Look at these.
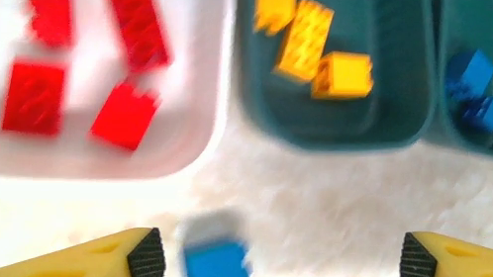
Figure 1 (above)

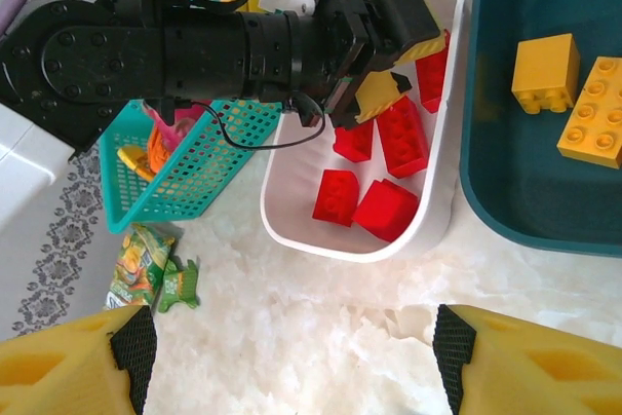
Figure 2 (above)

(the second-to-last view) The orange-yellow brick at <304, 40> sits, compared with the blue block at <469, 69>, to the left in the photo.
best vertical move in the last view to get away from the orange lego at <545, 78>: down
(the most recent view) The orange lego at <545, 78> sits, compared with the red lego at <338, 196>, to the right in the photo.
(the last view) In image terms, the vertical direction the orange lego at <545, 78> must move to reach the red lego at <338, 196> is down.
